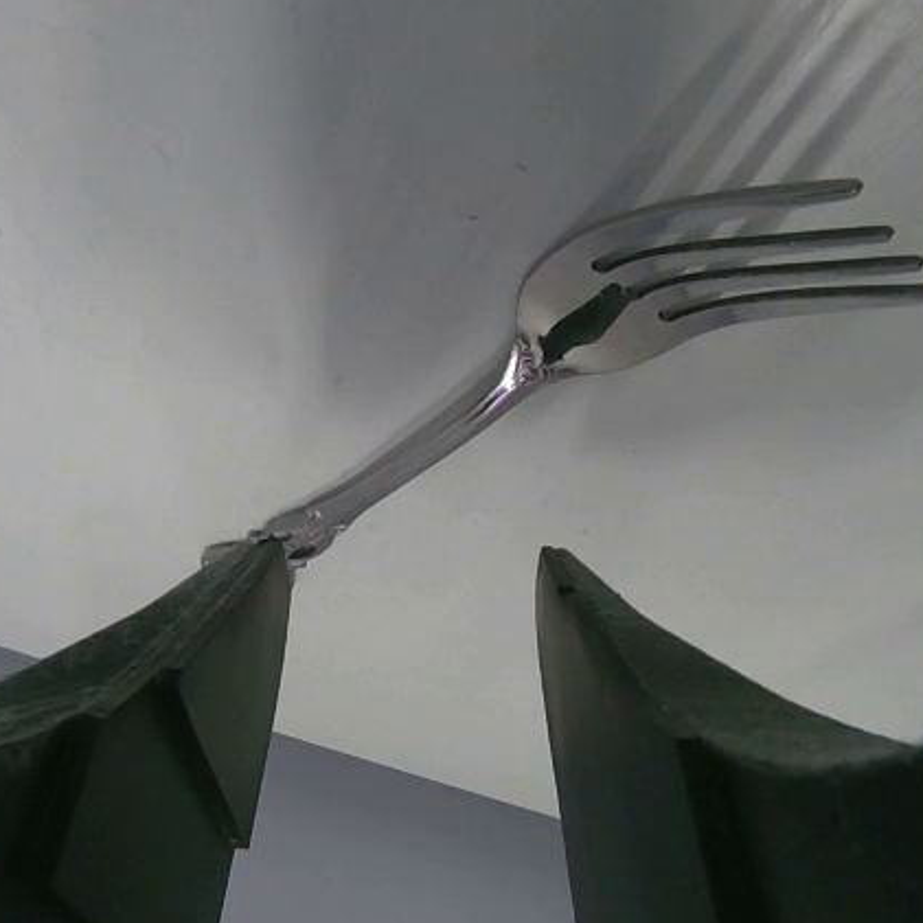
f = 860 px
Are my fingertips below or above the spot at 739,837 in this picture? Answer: above
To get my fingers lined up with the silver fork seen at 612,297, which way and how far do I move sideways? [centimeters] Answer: 3.2 right
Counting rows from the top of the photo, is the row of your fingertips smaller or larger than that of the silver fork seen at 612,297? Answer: larger
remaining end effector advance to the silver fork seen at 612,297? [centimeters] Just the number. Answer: 2.4
